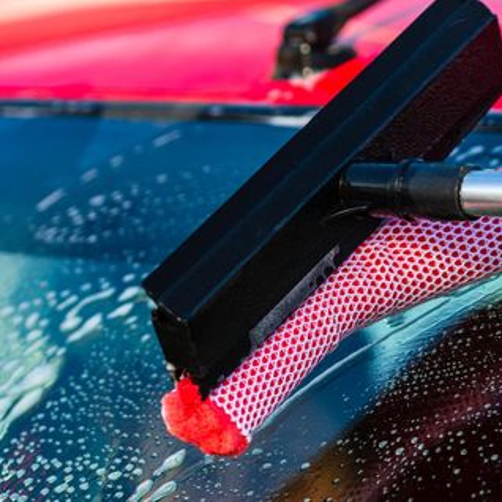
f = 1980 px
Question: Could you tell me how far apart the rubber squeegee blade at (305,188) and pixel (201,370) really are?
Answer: 8.1 centimetres

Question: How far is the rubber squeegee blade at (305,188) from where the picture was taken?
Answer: 74.8 centimetres

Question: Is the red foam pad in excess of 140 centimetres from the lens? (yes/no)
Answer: no

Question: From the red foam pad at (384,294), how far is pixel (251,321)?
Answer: 7.4 centimetres

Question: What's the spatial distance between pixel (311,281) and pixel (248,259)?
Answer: 4.0 centimetres

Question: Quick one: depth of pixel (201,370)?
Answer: 71.9 centimetres

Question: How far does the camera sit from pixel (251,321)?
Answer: 73.3 centimetres

